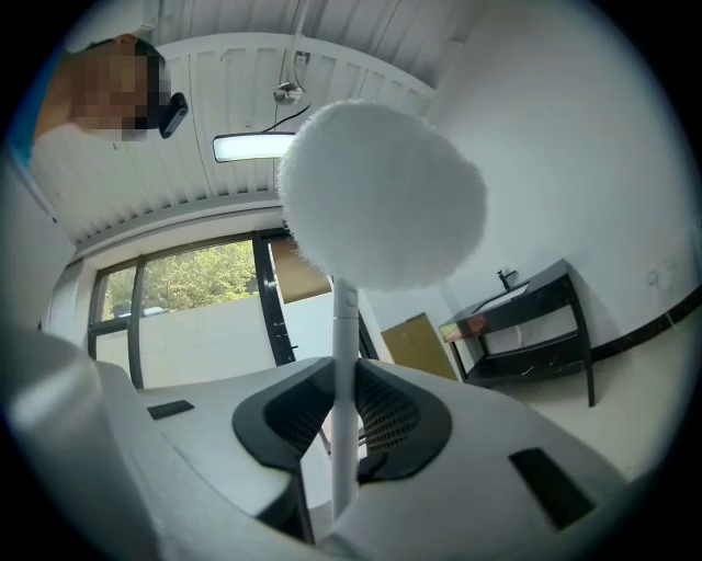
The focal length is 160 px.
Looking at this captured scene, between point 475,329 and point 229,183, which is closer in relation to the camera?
point 475,329

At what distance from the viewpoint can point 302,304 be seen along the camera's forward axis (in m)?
1.844

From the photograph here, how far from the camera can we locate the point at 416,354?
151.9 centimetres

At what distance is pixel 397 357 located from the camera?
4.778 feet

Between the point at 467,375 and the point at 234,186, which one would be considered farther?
the point at 234,186

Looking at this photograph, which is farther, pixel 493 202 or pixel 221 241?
pixel 221 241

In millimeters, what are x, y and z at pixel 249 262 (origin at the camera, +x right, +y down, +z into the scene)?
(-1225, -165, 1890)

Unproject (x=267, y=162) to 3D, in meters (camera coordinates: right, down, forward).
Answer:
(-0.900, -1.265, 1.532)

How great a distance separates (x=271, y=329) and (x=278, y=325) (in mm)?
77

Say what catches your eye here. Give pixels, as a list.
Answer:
- handle (343, 404)

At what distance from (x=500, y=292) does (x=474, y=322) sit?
541 millimetres

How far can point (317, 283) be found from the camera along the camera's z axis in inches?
79.52

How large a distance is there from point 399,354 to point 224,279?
2104mm

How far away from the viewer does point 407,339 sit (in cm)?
158.2

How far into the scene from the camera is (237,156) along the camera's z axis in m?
0.968

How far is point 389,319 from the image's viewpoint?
65.65 inches

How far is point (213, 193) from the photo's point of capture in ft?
5.057

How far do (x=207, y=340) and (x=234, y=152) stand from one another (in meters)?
1.785
